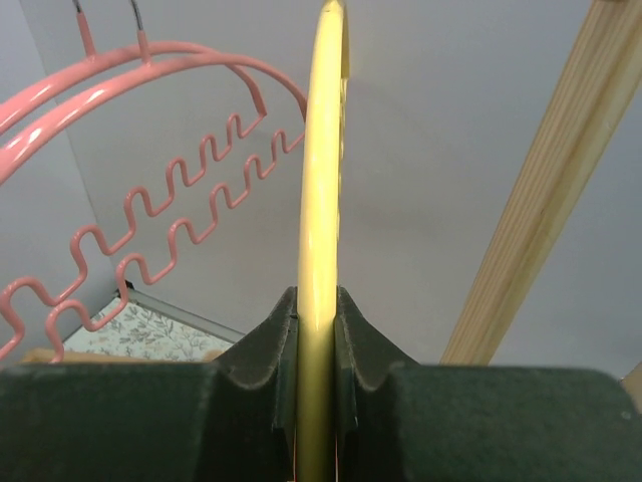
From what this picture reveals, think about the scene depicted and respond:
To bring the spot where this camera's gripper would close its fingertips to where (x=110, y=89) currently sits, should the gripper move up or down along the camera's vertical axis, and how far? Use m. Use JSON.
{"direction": "up", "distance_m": 0.092}

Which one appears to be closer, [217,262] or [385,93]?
[385,93]

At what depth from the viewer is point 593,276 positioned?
0.441 m

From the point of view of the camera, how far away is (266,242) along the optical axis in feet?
1.904

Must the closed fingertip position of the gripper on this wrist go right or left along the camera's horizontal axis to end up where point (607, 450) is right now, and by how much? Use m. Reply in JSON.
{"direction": "right", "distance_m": 0.023}

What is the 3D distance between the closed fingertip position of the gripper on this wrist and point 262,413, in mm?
99

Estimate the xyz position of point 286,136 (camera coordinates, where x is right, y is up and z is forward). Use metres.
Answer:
(-0.042, 0.130, 0.470)

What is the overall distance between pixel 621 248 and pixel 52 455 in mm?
510

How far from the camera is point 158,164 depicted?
0.562 m

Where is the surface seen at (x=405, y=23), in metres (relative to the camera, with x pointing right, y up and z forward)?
(0.079, 0.207, 0.366)

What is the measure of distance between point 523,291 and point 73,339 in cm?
68.3

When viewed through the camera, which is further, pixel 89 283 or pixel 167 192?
pixel 89 283

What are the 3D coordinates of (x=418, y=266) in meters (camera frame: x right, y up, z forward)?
(0.127, -0.028, 0.512)

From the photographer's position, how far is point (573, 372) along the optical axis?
0.111 feet

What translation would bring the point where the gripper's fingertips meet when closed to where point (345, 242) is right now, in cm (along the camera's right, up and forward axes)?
(3.4, 2.3, 38.0)

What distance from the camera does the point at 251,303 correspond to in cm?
67.5

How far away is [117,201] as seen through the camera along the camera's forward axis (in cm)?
63.5

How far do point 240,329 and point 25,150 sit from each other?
0.609m

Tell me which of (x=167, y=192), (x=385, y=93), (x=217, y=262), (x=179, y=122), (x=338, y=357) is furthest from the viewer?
(x=217, y=262)

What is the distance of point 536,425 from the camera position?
0.102ft

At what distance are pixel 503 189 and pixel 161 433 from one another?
446 mm

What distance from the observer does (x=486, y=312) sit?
0.286 m

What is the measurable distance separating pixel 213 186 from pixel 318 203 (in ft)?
1.514

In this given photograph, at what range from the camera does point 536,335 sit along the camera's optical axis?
1.682ft

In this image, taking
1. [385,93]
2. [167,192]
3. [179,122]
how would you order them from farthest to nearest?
[167,192]
[179,122]
[385,93]

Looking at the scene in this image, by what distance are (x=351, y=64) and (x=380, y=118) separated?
6.3 cm

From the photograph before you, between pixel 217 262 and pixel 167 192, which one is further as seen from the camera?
pixel 217 262
